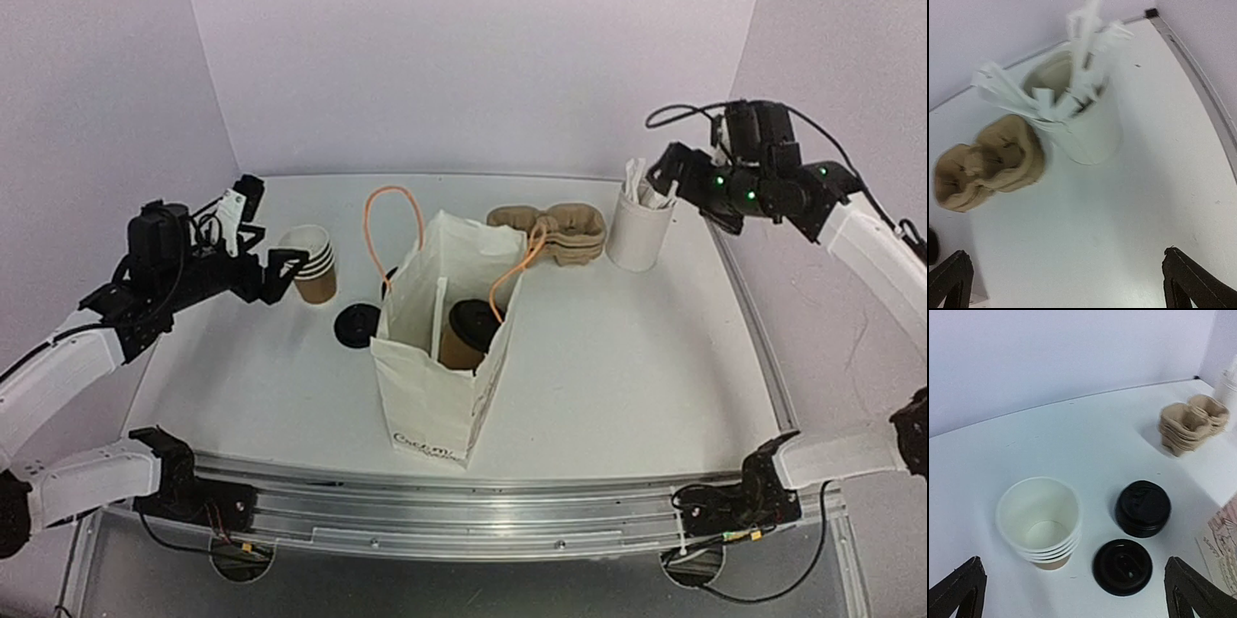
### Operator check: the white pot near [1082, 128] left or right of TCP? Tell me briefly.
Confirmed: right.

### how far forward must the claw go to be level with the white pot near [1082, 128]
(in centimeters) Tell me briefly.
16.1 centimetres from the fingertips.

